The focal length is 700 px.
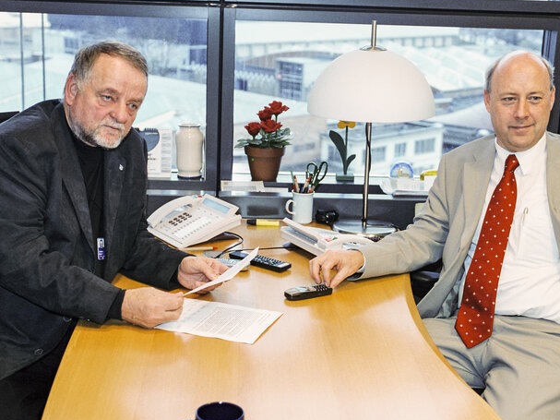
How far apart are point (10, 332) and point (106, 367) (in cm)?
53

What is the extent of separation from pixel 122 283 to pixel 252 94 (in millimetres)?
1372

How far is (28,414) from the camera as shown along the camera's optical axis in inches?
68.0

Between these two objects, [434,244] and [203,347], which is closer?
[203,347]

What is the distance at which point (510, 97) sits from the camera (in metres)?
2.24

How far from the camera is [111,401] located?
1.33m

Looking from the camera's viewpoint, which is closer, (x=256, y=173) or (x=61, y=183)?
(x=61, y=183)

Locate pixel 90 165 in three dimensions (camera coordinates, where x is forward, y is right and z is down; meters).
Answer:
(2.11, -0.58, -0.14)

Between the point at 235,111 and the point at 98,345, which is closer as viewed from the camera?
the point at 98,345

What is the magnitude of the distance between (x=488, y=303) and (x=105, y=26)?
6.49ft

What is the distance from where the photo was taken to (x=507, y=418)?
1778 mm

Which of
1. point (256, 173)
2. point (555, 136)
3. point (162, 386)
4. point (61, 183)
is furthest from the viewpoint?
point (256, 173)

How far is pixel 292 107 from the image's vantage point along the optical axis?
127 inches

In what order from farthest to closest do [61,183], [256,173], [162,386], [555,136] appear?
[256,173] > [555,136] > [61,183] > [162,386]

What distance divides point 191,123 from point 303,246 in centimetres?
98

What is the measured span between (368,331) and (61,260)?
31.3 inches

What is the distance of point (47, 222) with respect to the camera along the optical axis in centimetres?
185

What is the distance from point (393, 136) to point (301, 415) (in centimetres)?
219

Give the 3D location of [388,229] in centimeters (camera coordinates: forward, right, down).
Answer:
(265, 41, 7)

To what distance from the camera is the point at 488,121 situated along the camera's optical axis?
130 inches

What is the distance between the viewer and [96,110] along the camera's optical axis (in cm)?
195

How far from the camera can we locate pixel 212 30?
2958mm

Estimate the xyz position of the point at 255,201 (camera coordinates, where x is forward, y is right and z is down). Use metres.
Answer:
(2.88, -0.10, -0.03)
